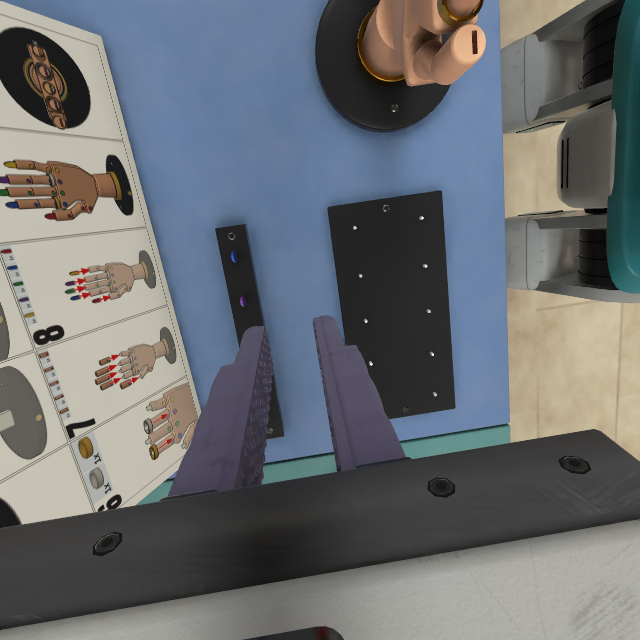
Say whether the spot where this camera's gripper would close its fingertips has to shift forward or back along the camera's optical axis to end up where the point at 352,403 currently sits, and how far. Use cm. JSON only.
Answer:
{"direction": "back", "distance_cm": 8.9}

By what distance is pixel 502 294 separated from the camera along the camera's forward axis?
442 millimetres

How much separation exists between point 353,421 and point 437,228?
346 mm

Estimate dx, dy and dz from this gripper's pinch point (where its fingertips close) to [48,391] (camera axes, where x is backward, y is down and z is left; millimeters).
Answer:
(-98, 44, 198)

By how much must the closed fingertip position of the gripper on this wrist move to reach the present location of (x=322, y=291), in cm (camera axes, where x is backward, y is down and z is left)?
(-22.1, -4.3, -1.7)

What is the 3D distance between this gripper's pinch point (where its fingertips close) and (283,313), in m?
0.226

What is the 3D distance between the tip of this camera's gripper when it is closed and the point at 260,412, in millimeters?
69

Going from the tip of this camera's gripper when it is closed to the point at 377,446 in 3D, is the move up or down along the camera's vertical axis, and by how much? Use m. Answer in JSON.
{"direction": "down", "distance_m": 0.020}

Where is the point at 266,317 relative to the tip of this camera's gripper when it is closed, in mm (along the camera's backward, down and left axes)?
(-224, -15, 45)

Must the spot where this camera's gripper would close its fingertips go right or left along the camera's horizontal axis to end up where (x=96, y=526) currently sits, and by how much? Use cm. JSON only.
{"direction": "left", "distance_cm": 2.6}

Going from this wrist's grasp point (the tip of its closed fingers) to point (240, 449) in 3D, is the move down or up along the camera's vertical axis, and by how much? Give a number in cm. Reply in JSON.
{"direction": "down", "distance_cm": 2.3}

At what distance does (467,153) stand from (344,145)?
0.128 m

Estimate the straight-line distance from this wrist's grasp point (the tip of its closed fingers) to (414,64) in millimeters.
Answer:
218

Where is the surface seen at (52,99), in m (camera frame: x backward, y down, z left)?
(-0.315, -0.178, 0.216)

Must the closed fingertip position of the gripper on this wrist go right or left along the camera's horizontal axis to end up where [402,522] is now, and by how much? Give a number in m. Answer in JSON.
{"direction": "right", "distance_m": 0.028}

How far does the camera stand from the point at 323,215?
40.9 cm

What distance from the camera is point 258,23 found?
36.4 cm

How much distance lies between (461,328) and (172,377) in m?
0.324

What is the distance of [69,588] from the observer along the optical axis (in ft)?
0.197

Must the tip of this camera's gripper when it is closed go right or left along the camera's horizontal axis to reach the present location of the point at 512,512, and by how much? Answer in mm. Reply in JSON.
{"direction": "right", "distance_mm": 45}
